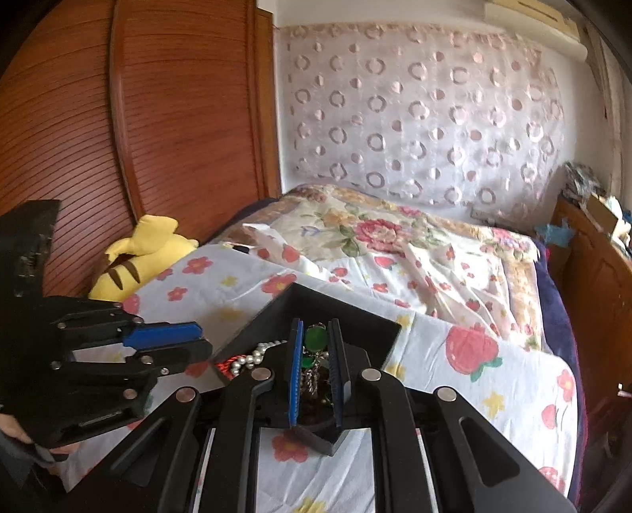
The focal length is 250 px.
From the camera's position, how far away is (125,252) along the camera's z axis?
53.4 centimetres

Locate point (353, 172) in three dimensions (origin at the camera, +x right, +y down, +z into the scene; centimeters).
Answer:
(31.6, -70.6, 196.3)

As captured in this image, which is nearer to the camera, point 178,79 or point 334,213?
point 178,79

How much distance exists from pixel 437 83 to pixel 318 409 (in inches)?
77.01

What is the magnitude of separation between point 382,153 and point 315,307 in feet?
5.97

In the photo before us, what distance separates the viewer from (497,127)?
47.59 inches

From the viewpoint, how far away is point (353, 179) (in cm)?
199.5

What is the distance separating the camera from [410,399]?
6.7cm

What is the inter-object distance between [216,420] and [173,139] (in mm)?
968

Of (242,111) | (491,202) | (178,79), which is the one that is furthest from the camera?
(491,202)

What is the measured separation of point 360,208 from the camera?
1.21 m

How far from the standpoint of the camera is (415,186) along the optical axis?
178.2cm

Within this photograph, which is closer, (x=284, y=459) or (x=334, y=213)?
(x=284, y=459)

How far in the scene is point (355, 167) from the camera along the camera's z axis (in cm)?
193.6

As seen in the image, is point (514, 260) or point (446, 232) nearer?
point (514, 260)

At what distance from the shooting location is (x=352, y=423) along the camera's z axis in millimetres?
64

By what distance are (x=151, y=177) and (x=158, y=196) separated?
0.260ft

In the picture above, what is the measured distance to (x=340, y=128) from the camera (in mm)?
1803

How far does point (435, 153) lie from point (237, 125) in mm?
1399

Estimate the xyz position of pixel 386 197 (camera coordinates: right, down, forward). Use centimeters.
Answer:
(58.3, -49.5, 194.3)

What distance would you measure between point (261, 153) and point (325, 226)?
0.55 metres

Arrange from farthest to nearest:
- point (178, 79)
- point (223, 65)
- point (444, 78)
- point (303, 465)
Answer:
point (444, 78)
point (223, 65)
point (178, 79)
point (303, 465)

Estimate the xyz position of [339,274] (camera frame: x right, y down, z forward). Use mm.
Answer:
(76, 58, 792)
